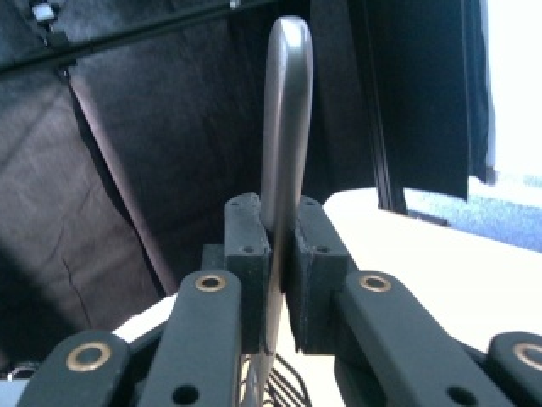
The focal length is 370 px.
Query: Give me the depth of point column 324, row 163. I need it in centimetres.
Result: 161.2
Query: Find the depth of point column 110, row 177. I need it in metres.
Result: 1.143
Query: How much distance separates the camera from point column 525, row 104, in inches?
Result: 64.4
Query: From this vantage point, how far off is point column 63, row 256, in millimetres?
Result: 1102
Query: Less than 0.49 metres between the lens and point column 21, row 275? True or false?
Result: false
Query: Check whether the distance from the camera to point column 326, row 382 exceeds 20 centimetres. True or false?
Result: true
